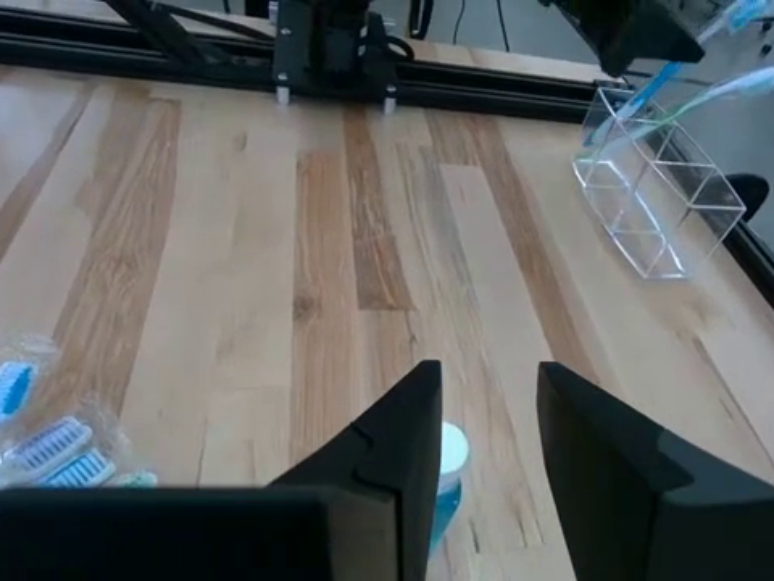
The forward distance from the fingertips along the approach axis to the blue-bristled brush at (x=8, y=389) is 4.5 inches.
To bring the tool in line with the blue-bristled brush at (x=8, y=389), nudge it left.
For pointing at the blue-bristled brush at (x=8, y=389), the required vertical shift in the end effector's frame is down.
